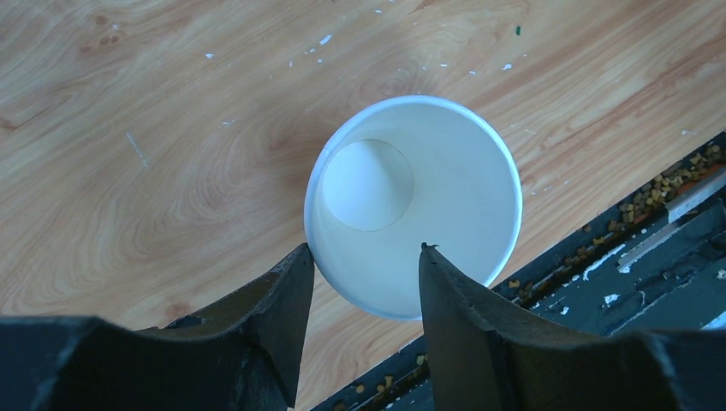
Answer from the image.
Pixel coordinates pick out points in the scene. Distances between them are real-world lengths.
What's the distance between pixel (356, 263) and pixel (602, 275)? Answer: It comes to 23.3 cm.
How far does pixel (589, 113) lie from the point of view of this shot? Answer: Pixel (589, 113) sits about 27.4 cm away.
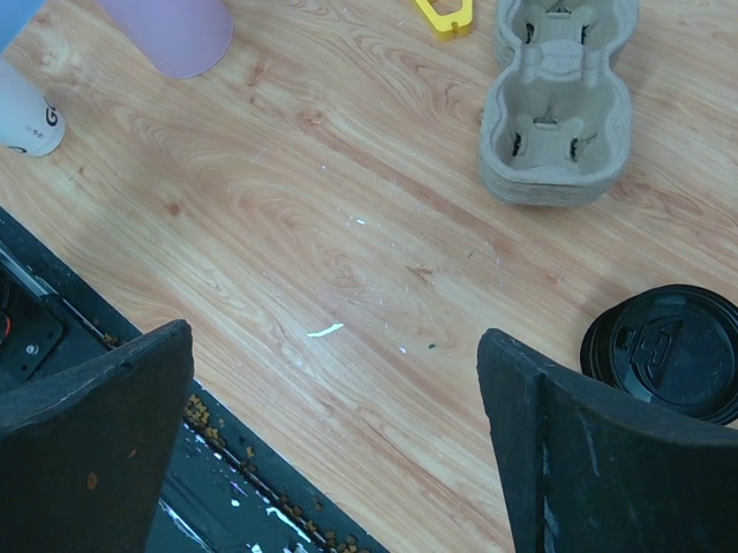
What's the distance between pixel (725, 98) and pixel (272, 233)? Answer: It comes to 42.4 cm.
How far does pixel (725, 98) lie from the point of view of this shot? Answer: Pixel (725, 98) sits about 43.7 cm away.
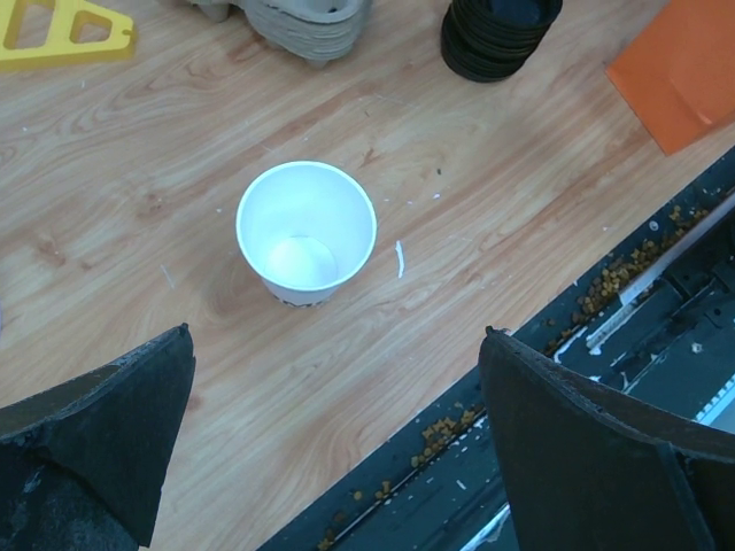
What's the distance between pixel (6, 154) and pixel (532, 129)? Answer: It comes to 48.0 cm.
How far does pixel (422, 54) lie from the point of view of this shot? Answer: Pixel (422, 54) sits about 50.2 cm away.
